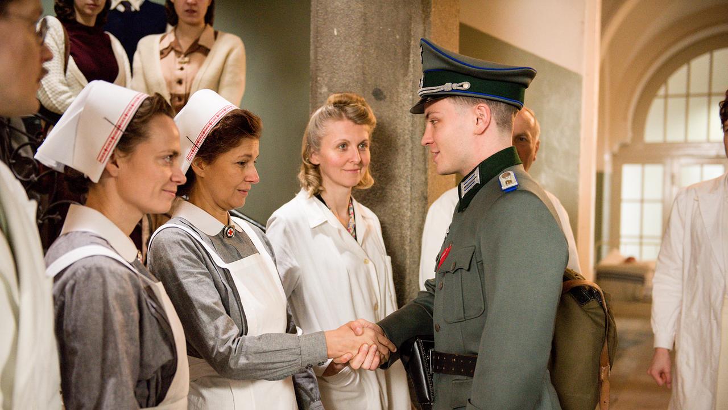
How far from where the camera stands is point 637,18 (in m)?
10.2

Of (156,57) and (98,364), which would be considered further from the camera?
(156,57)

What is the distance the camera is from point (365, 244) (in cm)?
285

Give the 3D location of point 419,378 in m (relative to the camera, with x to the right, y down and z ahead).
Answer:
(0.19, 0.59, 2.08)

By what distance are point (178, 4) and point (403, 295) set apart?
1.98 metres

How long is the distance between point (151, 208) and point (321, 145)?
1.30m

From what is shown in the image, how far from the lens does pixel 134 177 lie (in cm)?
155

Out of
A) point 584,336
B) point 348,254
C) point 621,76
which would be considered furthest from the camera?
point 621,76

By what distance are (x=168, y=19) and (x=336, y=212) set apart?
141 centimetres

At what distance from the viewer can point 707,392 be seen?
259 centimetres

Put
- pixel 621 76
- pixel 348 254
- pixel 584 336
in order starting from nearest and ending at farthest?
pixel 584 336 < pixel 348 254 < pixel 621 76

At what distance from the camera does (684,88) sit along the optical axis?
12.2m

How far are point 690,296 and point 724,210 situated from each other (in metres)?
0.41

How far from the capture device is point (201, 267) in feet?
6.15

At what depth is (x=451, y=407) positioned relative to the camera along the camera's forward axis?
6.00 ft

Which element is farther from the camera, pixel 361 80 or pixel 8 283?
pixel 361 80

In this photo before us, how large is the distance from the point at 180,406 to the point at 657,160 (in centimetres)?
1256

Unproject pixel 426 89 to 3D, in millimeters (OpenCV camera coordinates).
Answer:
(207, -383, 2035)

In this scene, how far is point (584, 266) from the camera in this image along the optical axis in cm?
532

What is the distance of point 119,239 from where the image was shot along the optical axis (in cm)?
151

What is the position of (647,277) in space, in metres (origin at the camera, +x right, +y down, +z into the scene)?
(4.62, 1.17, 9.98)

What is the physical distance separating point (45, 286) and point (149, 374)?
0.40 meters

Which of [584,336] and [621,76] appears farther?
[621,76]
